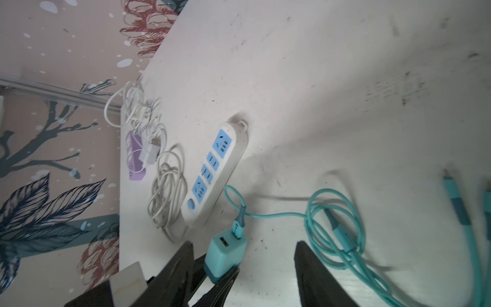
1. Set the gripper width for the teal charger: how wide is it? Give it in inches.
1.7 inches
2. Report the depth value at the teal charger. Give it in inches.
7.3 inches
